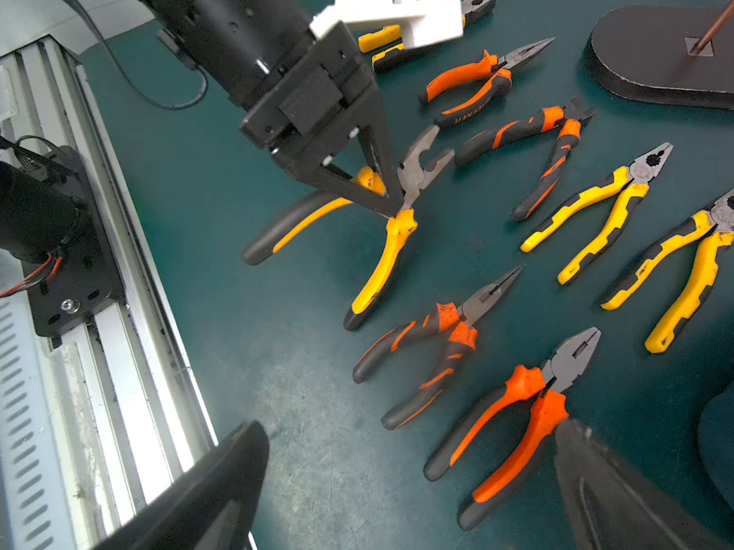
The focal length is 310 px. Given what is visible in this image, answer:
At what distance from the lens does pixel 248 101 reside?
6.32 inches

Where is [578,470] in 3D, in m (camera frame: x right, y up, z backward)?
(0.057, -0.049, -0.077)

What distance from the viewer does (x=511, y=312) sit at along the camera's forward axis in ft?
0.834

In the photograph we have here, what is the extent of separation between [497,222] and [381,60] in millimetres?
236

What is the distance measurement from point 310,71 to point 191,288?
23.7 cm

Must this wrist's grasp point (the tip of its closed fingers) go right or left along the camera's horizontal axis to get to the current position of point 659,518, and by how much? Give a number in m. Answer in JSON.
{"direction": "right", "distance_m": 0.044}

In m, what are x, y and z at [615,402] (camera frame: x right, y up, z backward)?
(0.193, -0.092, -0.219)

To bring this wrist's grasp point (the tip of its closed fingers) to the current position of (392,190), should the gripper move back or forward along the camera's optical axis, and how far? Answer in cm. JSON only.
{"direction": "forward", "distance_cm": 11.3}

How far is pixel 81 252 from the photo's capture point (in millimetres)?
325

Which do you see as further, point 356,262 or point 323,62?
point 356,262

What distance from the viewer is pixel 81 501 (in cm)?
26.2

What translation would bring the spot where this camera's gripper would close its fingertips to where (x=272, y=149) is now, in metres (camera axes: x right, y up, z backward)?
(-0.059, 0.108, -0.066)

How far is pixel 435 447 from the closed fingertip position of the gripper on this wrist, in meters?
0.160

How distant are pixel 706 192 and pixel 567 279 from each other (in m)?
0.175

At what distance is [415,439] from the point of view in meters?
0.235

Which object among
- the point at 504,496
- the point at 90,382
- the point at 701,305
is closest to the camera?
the point at 504,496

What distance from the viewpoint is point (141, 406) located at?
28.0cm

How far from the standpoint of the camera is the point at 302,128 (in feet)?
0.512

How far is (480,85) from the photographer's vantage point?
34.6 cm

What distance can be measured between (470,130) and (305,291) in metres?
0.238

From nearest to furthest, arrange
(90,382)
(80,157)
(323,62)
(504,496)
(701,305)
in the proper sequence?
1. (323,62)
2. (504,496)
3. (701,305)
4. (90,382)
5. (80,157)

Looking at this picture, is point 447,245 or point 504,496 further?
point 447,245

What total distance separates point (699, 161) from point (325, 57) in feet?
1.243

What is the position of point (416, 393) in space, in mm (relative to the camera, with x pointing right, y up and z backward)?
(41, -86, -241)

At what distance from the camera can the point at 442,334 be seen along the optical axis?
258 mm

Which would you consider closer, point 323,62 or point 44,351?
point 323,62

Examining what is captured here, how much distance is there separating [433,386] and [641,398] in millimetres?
160
